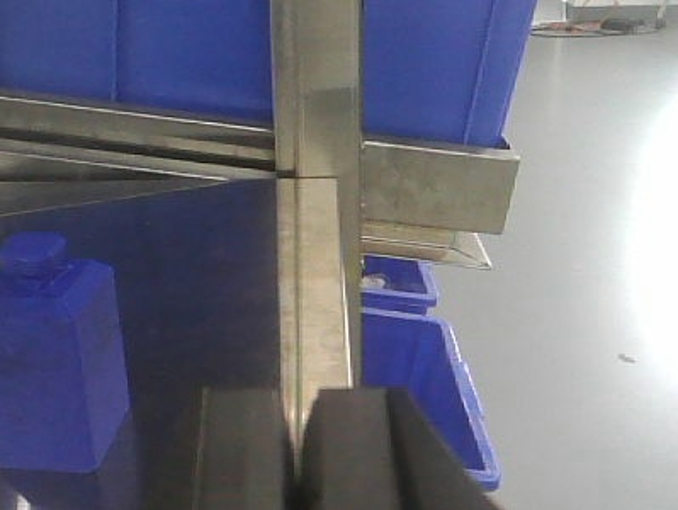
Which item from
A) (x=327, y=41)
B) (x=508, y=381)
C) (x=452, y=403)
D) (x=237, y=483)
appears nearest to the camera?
(x=237, y=483)

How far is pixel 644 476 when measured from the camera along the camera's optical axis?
1378 mm

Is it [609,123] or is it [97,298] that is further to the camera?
[609,123]

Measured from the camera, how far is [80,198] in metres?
0.596

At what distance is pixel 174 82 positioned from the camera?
0.648 metres

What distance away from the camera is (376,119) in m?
0.660

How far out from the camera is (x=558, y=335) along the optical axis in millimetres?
1734

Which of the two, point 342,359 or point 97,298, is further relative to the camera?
point 342,359

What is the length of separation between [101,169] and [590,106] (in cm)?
269.8

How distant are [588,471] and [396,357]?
42.8 centimetres

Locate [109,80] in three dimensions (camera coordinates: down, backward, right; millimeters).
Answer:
(-137, -646, -180)

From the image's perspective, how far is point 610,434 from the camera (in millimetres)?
1466

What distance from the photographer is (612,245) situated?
2078 mm

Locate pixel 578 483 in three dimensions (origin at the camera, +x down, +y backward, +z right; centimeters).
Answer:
(35.8, -136.5, 37.5)

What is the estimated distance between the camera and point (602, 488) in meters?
1.353

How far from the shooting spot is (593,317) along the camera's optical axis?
1795 millimetres

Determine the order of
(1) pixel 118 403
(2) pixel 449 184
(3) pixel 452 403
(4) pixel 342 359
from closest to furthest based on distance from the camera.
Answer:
1. (1) pixel 118 403
2. (4) pixel 342 359
3. (2) pixel 449 184
4. (3) pixel 452 403

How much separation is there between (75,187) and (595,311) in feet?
4.666

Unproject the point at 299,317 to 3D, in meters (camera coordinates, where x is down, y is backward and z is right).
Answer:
(0.032, -0.430, -0.020)

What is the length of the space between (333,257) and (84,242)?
0.518 ft

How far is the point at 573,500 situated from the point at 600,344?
1.486 ft

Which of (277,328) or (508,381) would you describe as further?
(508,381)

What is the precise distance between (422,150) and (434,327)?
55.4cm
